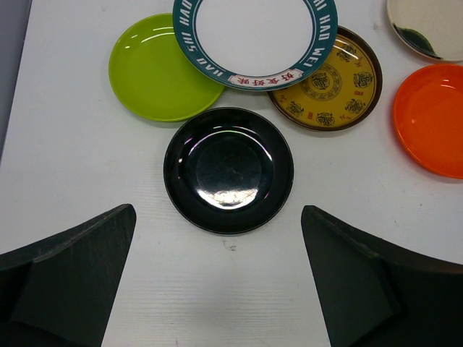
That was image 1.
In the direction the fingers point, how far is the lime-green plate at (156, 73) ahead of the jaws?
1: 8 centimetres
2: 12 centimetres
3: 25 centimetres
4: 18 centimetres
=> 3
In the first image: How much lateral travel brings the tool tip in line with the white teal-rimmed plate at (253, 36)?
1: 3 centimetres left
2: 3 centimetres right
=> 2
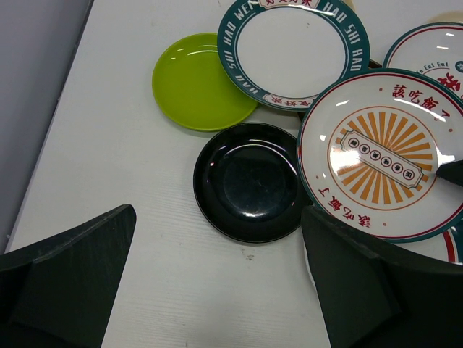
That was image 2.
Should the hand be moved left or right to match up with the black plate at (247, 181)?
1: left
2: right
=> 2
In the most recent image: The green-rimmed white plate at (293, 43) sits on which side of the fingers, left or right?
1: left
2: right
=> 2
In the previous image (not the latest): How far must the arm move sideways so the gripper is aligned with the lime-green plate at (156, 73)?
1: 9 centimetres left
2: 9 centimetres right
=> 1
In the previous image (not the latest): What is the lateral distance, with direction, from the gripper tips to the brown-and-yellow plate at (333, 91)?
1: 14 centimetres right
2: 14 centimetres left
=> 1
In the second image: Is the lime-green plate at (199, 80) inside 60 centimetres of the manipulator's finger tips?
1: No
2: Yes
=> 2
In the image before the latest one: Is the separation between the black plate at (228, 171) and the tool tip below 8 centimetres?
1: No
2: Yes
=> 1
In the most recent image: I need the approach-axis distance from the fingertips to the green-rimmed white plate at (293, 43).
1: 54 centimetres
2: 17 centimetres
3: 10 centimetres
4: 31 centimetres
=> 4
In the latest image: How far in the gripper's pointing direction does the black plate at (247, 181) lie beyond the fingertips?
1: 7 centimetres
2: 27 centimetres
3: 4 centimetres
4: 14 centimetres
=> 4
